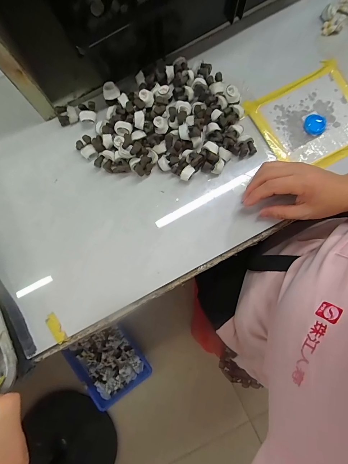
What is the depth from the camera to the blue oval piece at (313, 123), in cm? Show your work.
Edges: (303, 125), (326, 125)
Real span parallel to the image plane ≈ 3.3 cm
Apparent span = 326 - 303 = 23 px
Focal length ≈ 260 px
Distance = focal length × real span / apparent span = 260 × 3.3 / 23 = 37.3 cm
